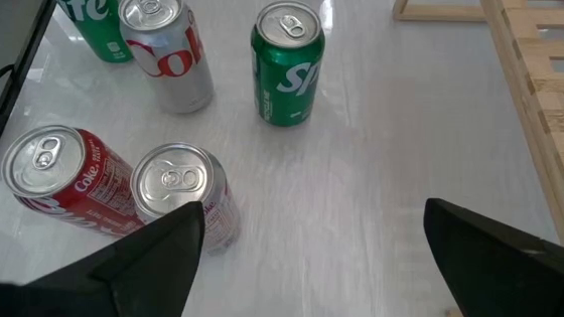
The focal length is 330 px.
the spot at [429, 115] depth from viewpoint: 380mm
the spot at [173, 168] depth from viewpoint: 215mm
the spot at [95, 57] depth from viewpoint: 414mm
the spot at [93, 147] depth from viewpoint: 228mm
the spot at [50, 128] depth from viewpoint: 227mm
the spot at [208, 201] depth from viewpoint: 211mm
